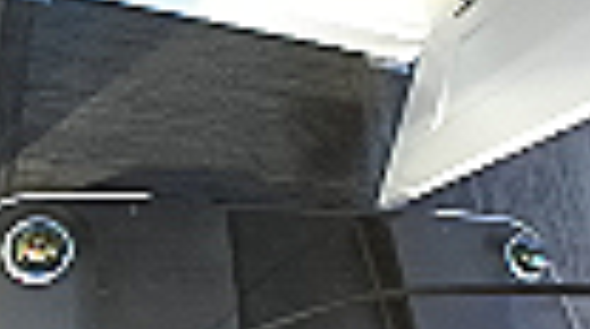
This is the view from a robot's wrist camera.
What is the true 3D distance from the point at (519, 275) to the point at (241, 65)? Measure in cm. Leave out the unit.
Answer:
54.4
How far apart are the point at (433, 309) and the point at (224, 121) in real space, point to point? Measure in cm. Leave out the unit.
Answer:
45.3
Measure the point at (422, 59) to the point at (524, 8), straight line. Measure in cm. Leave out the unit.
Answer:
26.4
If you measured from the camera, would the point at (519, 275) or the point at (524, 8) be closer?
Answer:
point at (519, 275)
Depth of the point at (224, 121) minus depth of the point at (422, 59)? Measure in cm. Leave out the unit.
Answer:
-18.3
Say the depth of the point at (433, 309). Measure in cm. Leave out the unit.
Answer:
54.9
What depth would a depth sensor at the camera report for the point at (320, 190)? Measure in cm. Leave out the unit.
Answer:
88.4
